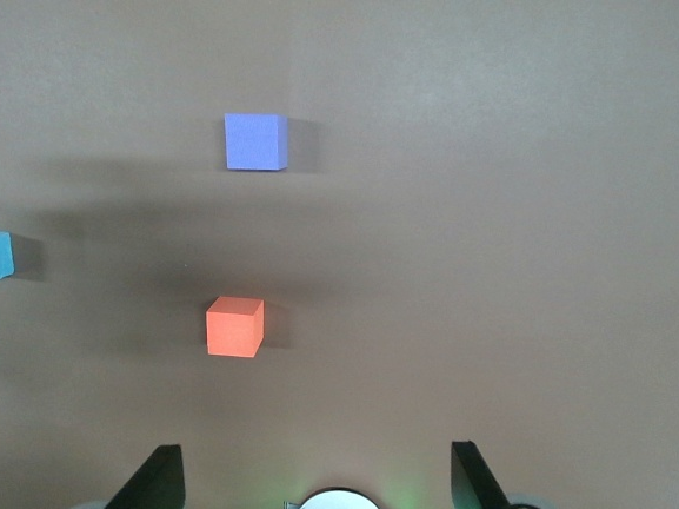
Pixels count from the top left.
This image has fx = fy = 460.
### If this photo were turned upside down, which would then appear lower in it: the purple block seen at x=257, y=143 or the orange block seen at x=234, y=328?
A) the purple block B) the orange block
A

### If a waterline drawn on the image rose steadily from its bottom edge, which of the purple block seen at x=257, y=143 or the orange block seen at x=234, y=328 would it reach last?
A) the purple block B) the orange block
A

